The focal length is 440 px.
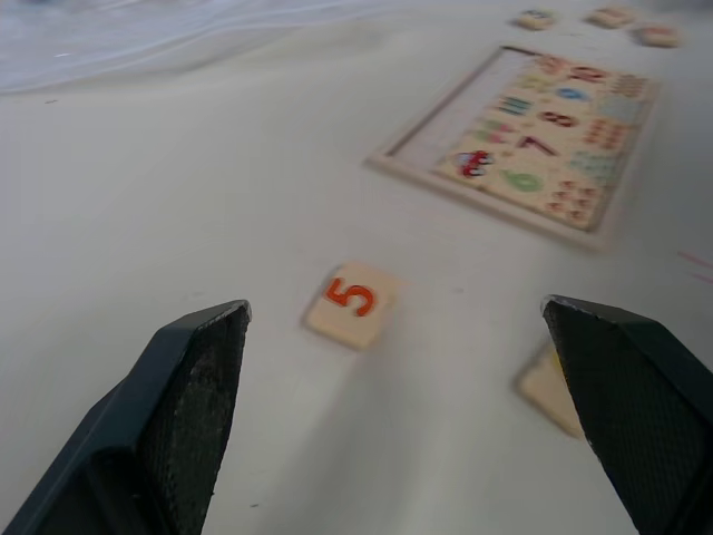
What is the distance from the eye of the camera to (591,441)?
86 mm

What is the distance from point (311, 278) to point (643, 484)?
142mm

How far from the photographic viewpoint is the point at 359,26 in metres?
0.38

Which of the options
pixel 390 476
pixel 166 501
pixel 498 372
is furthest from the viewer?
pixel 498 372

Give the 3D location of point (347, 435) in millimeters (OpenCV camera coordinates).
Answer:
(-4, 57, 147)

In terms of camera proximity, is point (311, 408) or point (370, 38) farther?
point (370, 38)

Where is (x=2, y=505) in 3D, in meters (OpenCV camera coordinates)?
(-0.108, 0.073, 0.131)

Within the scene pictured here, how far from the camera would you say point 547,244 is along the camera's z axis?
0.683 feet

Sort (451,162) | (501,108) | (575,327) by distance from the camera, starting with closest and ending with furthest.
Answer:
1. (575,327)
2. (451,162)
3. (501,108)

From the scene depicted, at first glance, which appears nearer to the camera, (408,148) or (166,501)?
(166,501)

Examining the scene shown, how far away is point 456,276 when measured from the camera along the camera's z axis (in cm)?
19.4

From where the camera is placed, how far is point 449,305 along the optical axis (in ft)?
0.60

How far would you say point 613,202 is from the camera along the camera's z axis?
227 mm

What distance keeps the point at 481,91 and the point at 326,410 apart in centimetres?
24.7

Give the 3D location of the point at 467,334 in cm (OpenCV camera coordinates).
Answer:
(4.3, 2.8, 17.4)

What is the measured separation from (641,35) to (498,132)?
22.2 centimetres

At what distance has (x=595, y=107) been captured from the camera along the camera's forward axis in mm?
286

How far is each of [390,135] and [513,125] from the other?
0.08 m

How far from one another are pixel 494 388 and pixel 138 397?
0.424 ft

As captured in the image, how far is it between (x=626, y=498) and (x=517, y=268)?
132 mm

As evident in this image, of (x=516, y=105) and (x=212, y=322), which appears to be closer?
(x=212, y=322)

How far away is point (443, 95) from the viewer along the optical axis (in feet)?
0.99

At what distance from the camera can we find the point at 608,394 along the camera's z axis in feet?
0.26
